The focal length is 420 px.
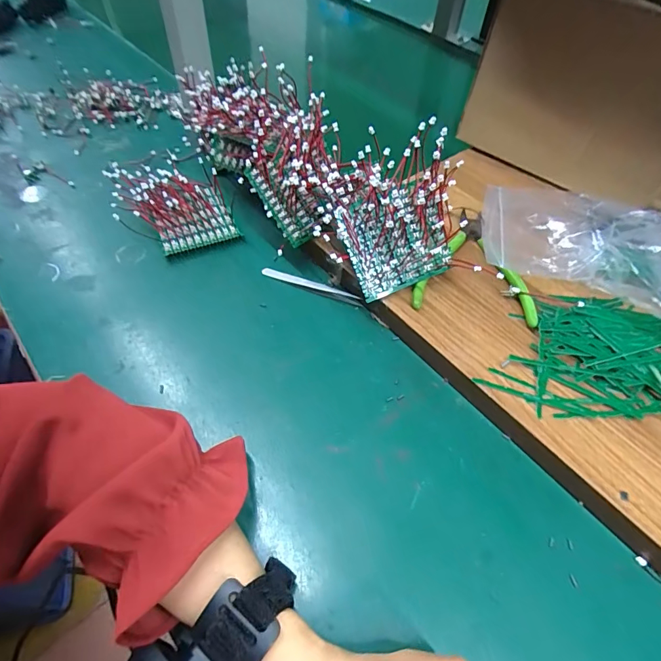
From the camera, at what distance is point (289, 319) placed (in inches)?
15.31

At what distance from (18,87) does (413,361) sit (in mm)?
715

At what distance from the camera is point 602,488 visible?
280mm

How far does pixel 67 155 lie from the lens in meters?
0.534

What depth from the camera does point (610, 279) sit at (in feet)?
1.232

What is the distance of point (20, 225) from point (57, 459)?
1.126ft

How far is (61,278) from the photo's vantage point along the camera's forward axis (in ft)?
1.359

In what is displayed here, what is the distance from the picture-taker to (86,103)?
0.612 meters

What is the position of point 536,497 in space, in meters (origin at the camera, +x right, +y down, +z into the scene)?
(0.147, 0.119, 0.299)

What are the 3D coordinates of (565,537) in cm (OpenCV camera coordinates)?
(15.9, 14.0, 28.4)

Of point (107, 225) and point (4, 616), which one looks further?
point (4, 616)

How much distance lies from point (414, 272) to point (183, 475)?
0.806 ft

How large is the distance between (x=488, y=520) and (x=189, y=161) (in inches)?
19.88

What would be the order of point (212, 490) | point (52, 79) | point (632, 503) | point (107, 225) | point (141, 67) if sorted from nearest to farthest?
point (212, 490) < point (632, 503) < point (107, 225) < point (52, 79) < point (141, 67)

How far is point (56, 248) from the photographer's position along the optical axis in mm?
433

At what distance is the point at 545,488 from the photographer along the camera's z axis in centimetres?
30.2

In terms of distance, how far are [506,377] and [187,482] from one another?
241mm

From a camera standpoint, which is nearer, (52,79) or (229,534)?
(229,534)

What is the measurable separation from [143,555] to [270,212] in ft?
0.956

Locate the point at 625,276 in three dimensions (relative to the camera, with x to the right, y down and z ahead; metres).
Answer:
(0.261, -0.048, 0.368)

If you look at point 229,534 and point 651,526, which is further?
point 651,526

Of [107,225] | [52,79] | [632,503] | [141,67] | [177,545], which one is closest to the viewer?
[177,545]

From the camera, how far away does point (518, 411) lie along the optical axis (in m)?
0.308
